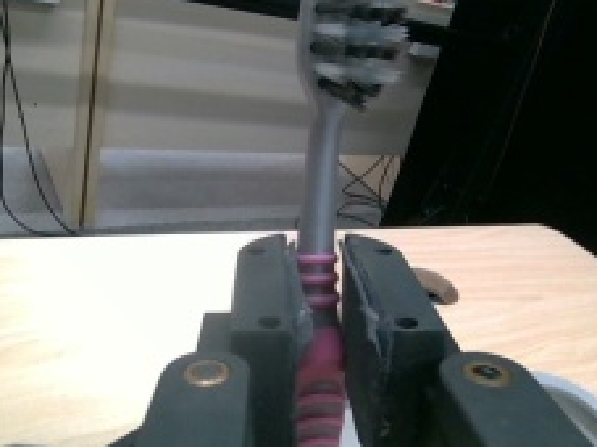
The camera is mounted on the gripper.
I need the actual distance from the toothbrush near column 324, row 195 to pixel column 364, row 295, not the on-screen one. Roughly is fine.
3 cm
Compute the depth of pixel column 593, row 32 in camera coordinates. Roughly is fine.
136 cm
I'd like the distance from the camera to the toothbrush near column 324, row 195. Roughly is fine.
11 cm
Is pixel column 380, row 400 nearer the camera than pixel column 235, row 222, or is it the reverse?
Pixel column 380, row 400
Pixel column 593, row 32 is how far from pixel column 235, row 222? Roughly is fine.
110 cm
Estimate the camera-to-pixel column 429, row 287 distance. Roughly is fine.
46 cm
